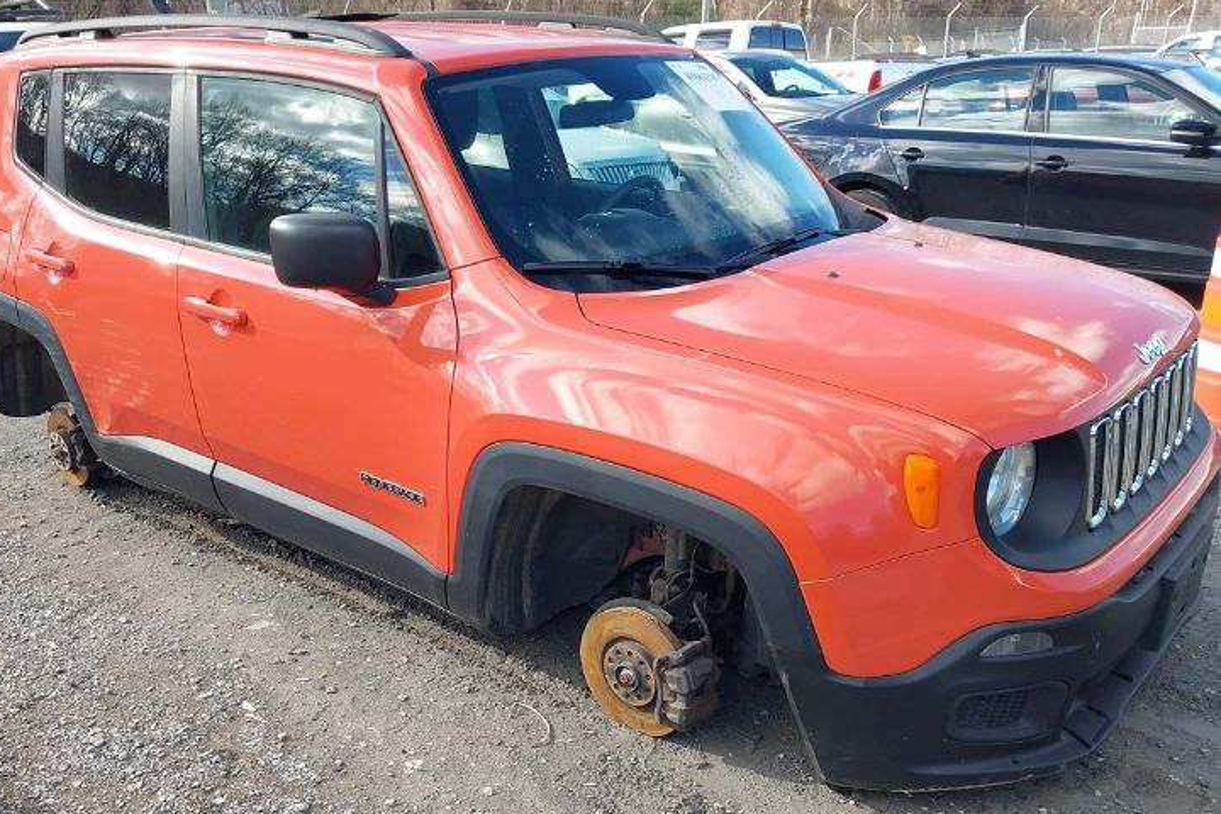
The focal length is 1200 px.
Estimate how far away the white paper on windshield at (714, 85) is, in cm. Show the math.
Endpoints: (666, 61), (752, 103)
Actual span ~ 32.3 cm
Span in the image = sqrt((752 - 666)**2 + (103 - 61)**2) = 96 px
Depth = focal length * actual span / span in the image = 1200 * 32.3 / 96 = 403.8 cm
